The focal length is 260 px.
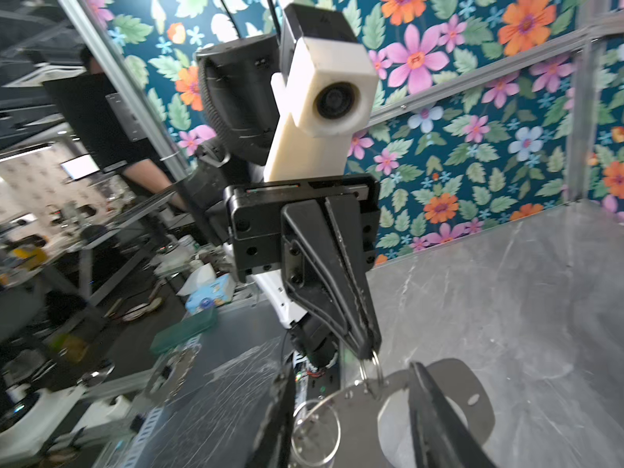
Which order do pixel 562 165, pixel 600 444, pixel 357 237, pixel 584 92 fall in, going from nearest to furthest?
pixel 357 237 < pixel 600 444 < pixel 584 92 < pixel 562 165

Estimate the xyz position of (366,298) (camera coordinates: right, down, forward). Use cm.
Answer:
(2.7, 2.9, 12.5)

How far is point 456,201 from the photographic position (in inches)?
28.93

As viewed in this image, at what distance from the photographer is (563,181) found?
66.8cm

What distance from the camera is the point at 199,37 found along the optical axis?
1.997ft

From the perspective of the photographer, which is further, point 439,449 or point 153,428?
point 153,428

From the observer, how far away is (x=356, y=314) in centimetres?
12.0

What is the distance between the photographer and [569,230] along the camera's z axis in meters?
0.569

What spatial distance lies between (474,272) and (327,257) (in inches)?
24.33

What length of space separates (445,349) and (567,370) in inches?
7.46

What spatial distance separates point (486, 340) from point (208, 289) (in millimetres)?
838

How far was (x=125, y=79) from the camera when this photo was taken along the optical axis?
2.111 feet

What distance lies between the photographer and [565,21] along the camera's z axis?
50.1 centimetres

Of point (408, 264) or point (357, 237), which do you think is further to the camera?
point (408, 264)

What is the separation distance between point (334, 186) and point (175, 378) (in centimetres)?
79.7

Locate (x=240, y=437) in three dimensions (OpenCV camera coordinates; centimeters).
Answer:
(-1.6, 4.4, 6.6)

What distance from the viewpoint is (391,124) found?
65.6cm
